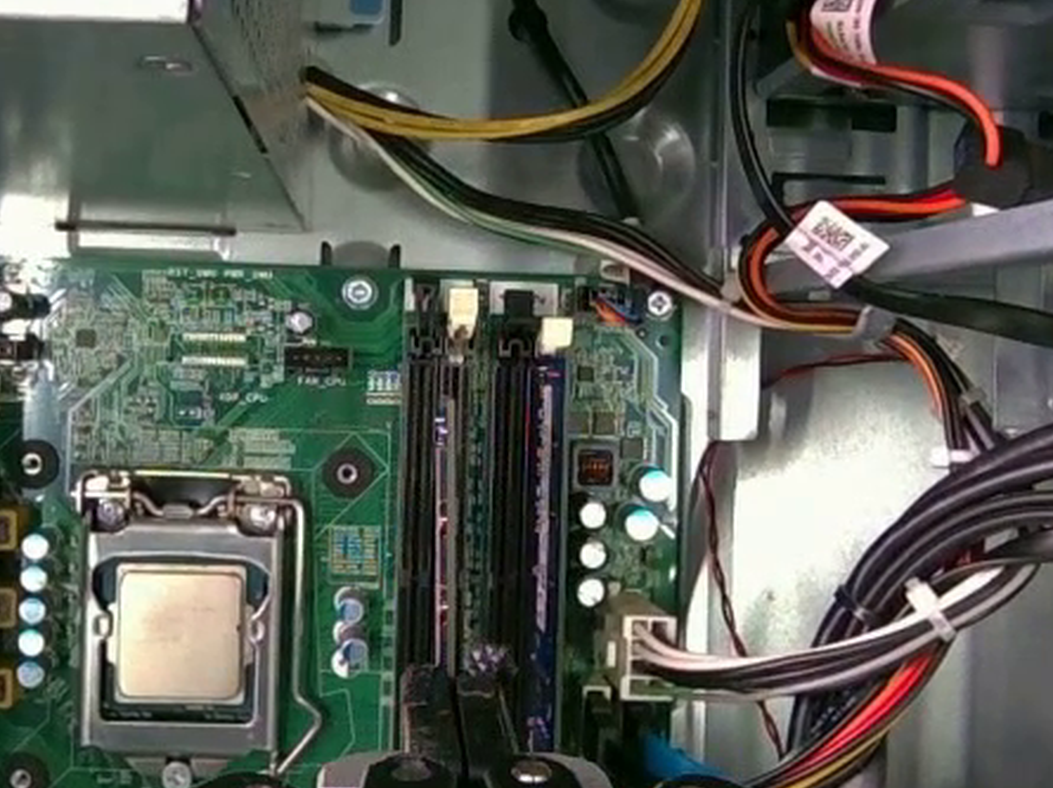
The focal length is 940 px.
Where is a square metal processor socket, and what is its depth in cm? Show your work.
Location: (178, 611)
Edge pixels: (177, 566), (177, 701)
Span in pixels = 701 - 566 = 135 px
True span ~ 3.2 cm
Depth = focal length * true span / span in pixels = 940 * 3.2 / 135 = 22.3 cm
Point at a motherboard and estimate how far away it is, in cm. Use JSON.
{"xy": [27, 545], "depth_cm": 21.5}
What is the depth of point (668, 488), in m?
0.221
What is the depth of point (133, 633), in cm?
21.7
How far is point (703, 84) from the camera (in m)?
0.238
